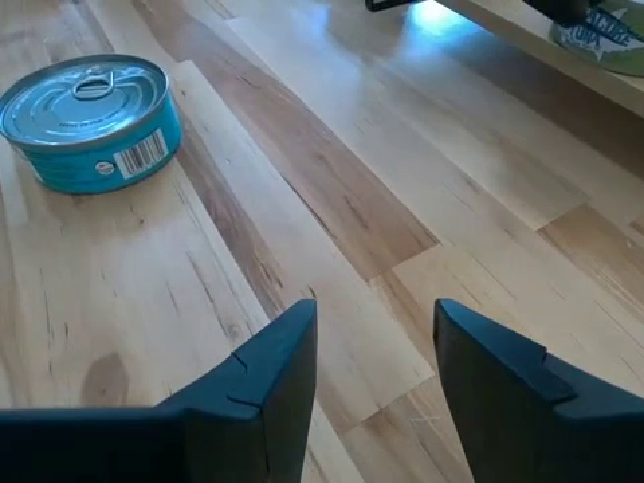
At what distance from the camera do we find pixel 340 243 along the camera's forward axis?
208 mm

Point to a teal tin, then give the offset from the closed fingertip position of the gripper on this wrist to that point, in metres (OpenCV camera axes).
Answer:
(85,114), offset (-0.132, -0.081, 0.110)

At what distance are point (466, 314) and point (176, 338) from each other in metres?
0.13

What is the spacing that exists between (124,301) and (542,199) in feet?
0.69

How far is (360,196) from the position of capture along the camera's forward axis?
22.8 centimetres

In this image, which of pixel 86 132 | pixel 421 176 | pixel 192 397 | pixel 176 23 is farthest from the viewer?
pixel 176 23

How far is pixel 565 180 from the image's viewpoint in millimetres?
233

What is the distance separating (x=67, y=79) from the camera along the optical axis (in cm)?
23.7

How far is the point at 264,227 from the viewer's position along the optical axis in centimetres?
21.6

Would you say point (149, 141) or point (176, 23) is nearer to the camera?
point (149, 141)

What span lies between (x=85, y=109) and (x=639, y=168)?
0.30 m

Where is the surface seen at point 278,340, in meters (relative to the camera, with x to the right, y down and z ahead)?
(-0.008, 0.018, 0.081)

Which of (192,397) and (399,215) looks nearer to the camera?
(192,397)

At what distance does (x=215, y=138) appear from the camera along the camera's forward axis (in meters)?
0.26

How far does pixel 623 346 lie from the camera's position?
0.557 ft

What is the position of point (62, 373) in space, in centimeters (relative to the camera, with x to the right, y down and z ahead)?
(-9.9, 5.0, 17.1)

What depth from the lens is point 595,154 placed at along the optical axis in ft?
0.81

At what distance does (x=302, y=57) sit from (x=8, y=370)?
10.33 inches
